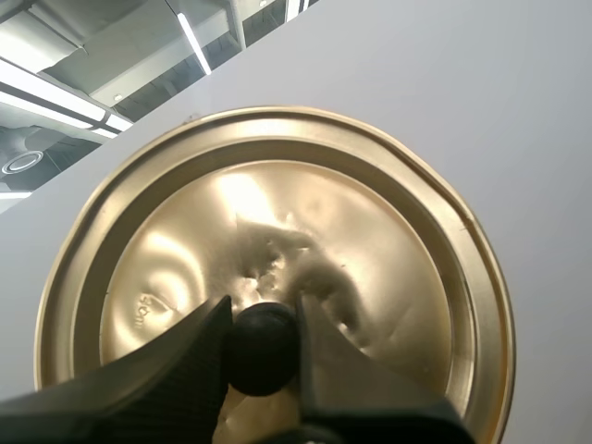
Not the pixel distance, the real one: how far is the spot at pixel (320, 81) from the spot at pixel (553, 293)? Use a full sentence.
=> A string stretched from the spot at pixel (320, 81) to the spot at pixel (553, 293) would measure 33.1 cm.
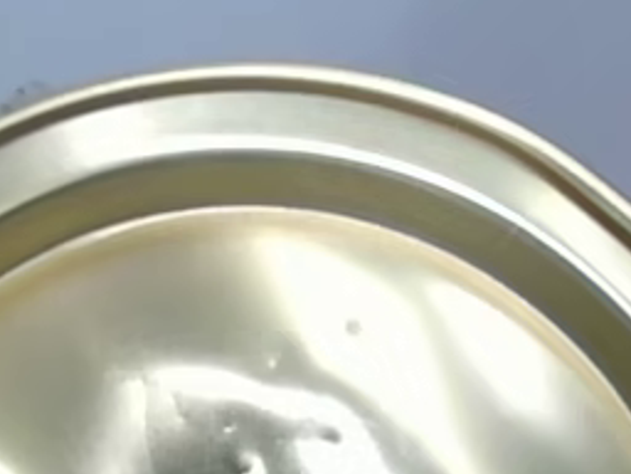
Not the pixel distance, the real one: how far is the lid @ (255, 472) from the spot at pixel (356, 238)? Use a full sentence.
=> A string stretched from the lid @ (255, 472) to the spot at pixel (356, 238) would measure 3.9 cm.
